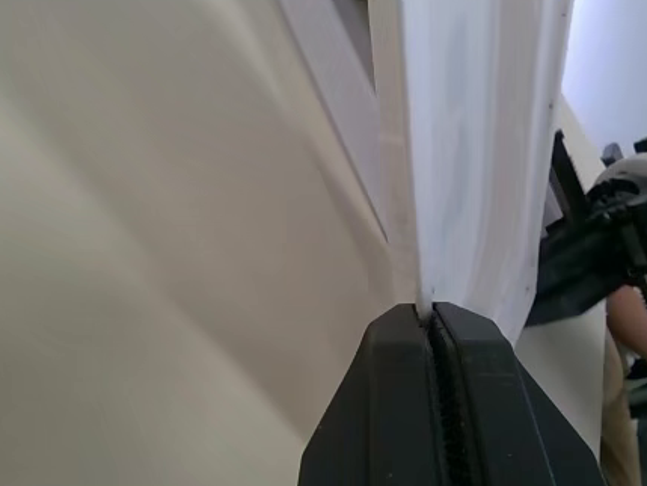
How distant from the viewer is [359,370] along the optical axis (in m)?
0.075

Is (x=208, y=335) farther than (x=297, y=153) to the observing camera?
No

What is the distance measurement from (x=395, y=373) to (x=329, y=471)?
0.014m

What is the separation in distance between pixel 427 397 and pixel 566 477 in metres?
0.017

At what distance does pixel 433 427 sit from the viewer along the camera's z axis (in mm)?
64

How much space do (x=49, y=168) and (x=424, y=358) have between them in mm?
111

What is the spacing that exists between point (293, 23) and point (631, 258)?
17.8cm

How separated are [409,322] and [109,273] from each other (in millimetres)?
86

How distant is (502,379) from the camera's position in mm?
69

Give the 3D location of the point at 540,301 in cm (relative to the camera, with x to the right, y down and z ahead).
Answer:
(9.4, 2.5, 25.0)

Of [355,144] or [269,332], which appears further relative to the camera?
[355,144]

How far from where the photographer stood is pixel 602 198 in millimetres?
260

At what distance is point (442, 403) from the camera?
69 millimetres

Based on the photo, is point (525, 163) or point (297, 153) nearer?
point (525, 163)

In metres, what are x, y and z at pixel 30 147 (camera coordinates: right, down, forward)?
(-0.068, -0.022, 0.145)

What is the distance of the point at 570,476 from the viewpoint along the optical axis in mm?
60

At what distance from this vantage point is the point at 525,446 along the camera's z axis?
61 millimetres

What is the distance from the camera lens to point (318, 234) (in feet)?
0.697

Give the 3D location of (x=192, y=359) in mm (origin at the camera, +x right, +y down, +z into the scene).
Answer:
(-32, 29, 149)

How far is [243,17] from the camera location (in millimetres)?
238

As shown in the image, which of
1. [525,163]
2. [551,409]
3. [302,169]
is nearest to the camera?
[551,409]

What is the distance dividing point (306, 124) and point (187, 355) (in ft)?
0.383

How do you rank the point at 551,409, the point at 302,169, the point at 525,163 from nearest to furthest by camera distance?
the point at 551,409 → the point at 525,163 → the point at 302,169
